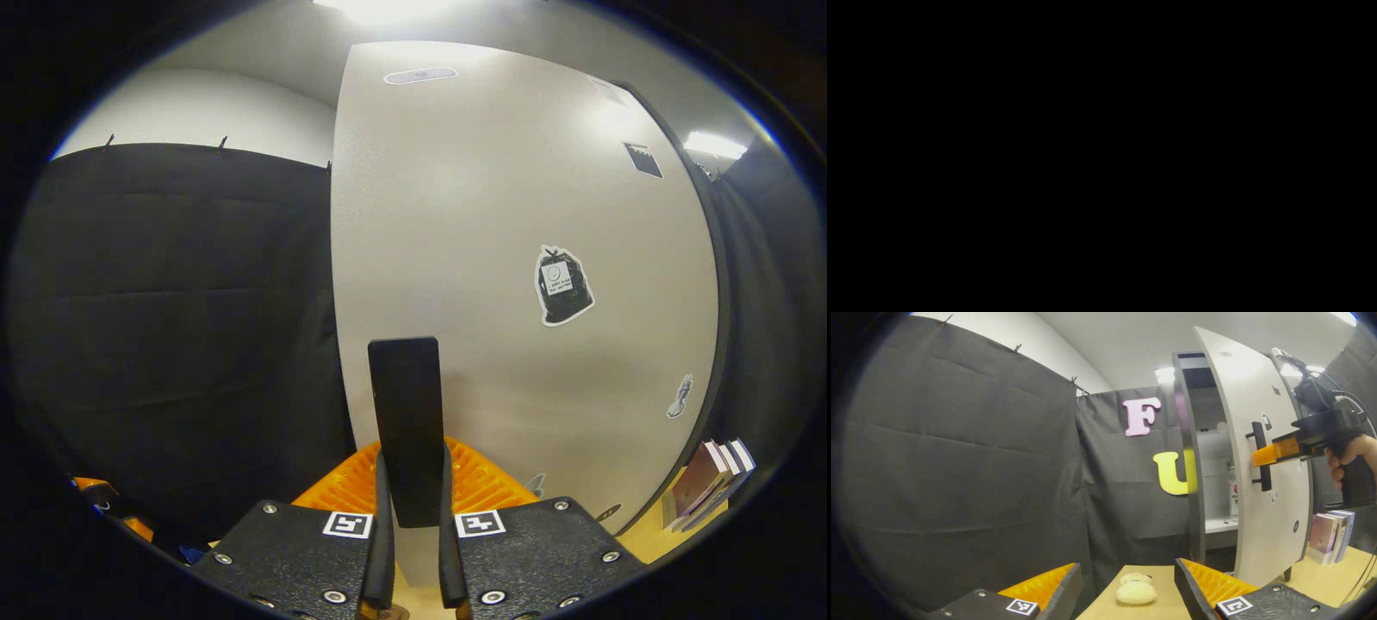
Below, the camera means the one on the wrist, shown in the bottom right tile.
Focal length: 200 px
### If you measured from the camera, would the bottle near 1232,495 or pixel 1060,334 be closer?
the bottle near 1232,495

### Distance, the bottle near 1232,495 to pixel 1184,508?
0.604 m

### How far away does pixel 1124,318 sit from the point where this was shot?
1.810 m

